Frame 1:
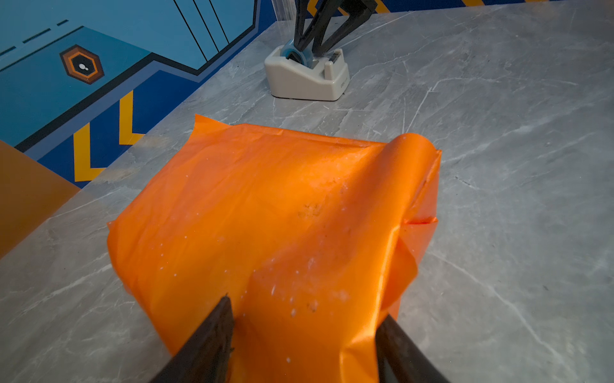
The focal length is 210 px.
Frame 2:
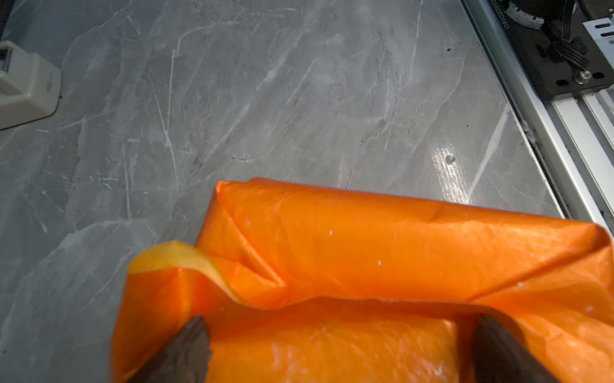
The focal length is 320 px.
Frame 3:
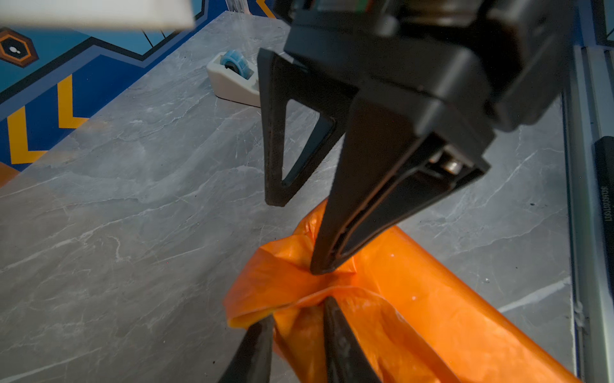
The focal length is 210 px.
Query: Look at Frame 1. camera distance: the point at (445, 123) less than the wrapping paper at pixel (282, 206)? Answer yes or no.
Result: no
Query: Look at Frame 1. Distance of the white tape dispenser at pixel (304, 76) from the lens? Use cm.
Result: Somewhere near 29.1cm.
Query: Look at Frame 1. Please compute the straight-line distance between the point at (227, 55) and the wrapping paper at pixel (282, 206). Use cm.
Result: ~51.1cm
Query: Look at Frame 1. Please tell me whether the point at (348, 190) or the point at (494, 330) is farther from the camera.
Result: The point at (494, 330) is the farther one.
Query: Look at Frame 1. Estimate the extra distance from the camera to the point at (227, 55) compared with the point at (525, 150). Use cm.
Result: It's 31.1cm farther away.
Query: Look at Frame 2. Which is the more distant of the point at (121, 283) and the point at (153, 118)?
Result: The point at (153, 118), it's more distant.
